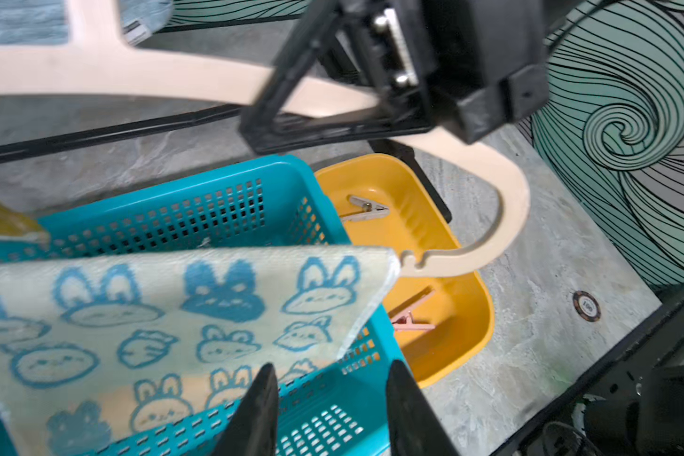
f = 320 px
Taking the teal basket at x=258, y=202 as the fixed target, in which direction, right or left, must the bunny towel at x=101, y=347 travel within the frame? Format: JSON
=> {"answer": "right"}
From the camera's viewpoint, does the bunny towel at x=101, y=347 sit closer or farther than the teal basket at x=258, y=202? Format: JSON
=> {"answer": "closer"}
